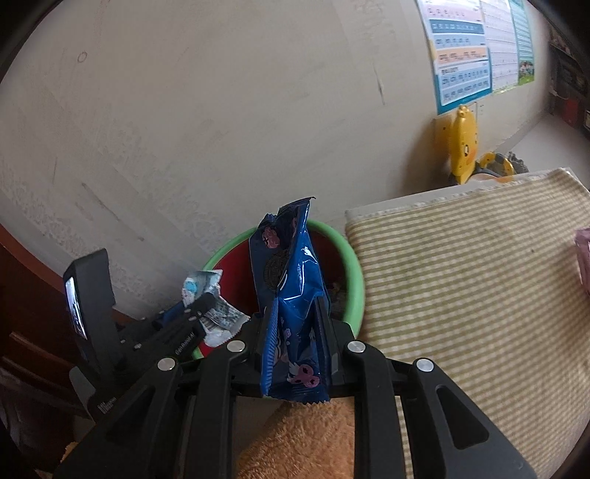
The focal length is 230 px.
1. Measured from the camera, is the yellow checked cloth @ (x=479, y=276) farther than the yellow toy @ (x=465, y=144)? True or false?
False.
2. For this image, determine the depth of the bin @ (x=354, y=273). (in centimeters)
22.7 centimeters.
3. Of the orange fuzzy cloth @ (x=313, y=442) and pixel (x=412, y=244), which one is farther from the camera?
Pixel (x=412, y=244).
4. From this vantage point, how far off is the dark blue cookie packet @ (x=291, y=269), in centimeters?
12.1 centimeters.
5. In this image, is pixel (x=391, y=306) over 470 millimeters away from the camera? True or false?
False.
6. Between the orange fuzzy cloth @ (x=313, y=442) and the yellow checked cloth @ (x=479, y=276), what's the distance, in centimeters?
25.2 centimeters.
